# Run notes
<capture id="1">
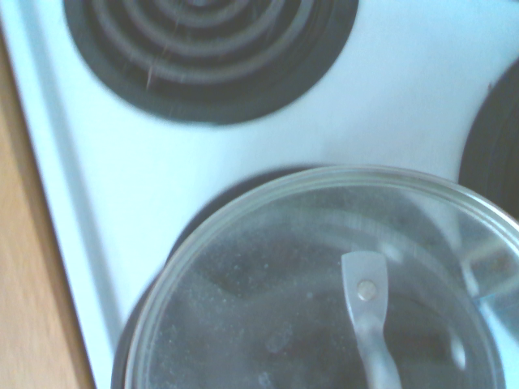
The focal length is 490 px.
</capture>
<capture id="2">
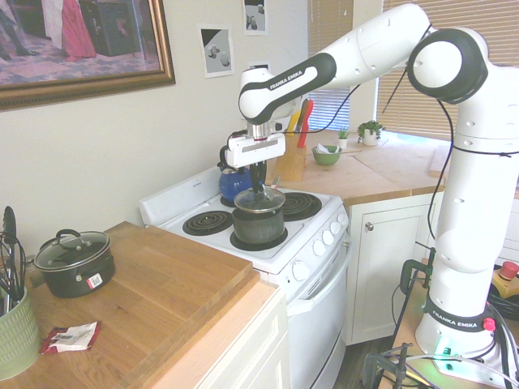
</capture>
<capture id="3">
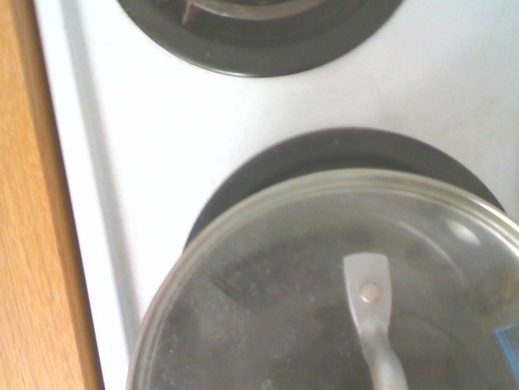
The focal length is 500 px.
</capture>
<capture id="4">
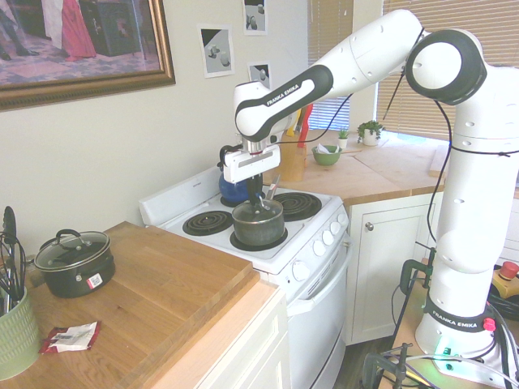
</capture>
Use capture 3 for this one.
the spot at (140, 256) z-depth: 26.3cm.
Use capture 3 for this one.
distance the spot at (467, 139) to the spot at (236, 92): 12.4cm.
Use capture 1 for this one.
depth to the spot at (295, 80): 29.7cm.
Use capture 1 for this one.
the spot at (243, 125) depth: 29.9cm.
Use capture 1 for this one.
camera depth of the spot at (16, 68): 30.8cm.
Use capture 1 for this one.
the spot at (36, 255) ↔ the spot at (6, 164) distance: 5.9cm.
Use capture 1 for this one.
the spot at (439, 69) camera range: 29.5cm.
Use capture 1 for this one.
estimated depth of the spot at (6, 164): 30.2cm.
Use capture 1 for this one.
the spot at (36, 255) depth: 29.9cm.
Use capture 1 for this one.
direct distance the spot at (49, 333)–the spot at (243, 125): 17.1cm.
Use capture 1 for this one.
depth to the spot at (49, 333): 29.6cm.
